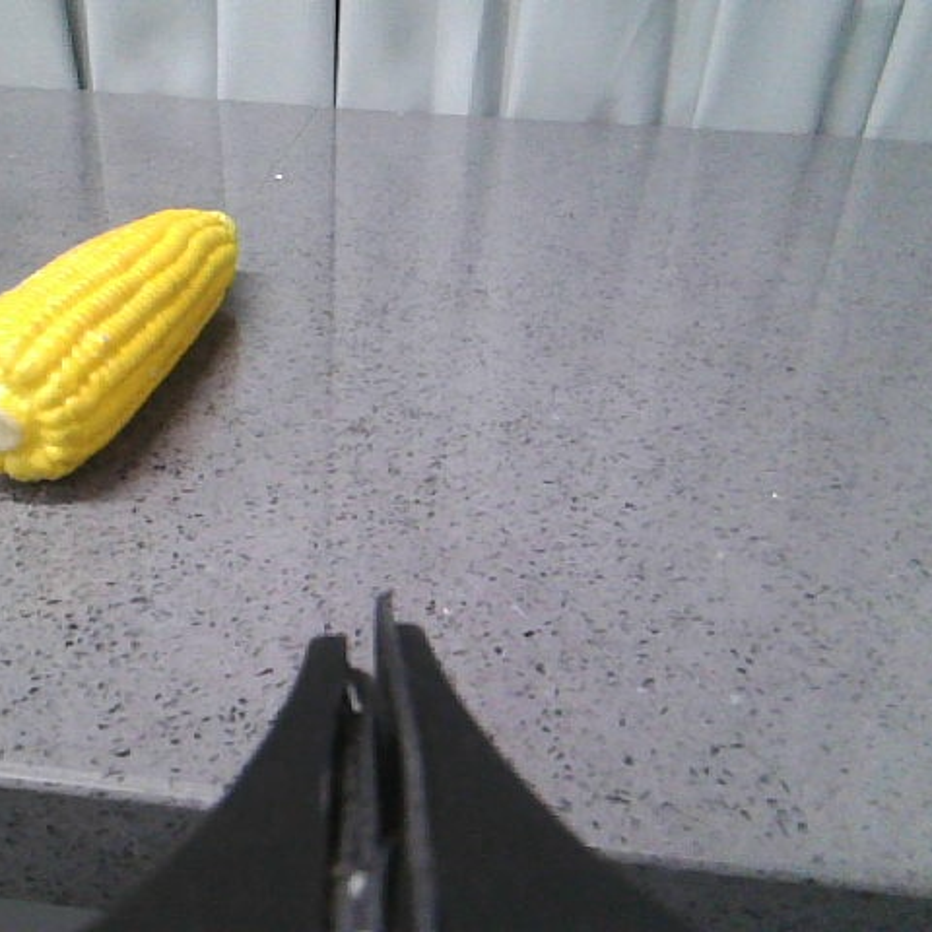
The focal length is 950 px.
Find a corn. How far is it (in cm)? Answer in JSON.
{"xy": [53, 364], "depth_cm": 25.1}
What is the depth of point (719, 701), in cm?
21.0
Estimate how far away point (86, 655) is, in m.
0.215
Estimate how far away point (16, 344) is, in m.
0.250
